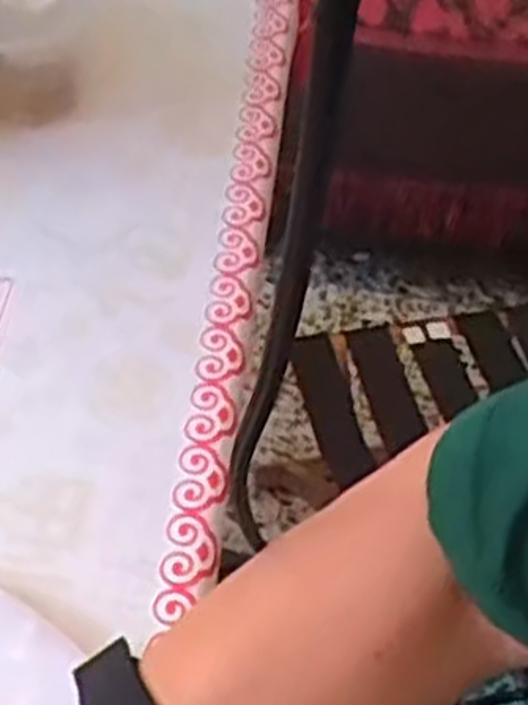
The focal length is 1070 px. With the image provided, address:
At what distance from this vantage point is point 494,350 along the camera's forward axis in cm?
122.9

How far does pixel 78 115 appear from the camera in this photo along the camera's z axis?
0.771 m

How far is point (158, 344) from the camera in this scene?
610 millimetres

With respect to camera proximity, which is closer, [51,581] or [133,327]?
[51,581]

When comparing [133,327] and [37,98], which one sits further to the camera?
[37,98]

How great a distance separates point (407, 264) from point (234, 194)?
1014mm

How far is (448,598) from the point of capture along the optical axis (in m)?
0.320

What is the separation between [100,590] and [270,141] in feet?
1.231

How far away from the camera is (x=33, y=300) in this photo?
62.3 cm

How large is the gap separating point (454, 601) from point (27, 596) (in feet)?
0.768

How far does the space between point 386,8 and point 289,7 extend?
22.20 inches

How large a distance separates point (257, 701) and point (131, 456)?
24.4 centimetres

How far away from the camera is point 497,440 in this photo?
0.313 meters

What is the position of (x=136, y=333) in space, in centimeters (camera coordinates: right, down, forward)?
(-7.3, -1.1, 61.2)

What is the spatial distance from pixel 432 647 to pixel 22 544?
0.254 metres

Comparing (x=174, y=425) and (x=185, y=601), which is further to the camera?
(x=174, y=425)

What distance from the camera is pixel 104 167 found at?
28.67 inches

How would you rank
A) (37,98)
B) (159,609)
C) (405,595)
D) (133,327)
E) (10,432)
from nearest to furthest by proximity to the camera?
(405,595), (159,609), (10,432), (133,327), (37,98)

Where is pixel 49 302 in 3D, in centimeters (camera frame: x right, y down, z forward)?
(-12.6, -3.0, 62.3)

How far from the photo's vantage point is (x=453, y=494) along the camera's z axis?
0.314 meters

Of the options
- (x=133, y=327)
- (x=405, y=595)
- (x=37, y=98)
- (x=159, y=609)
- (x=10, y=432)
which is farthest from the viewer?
(x=37, y=98)

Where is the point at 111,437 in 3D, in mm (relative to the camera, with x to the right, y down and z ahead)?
(-81, 45, 561)

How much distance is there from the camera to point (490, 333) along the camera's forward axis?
1225mm
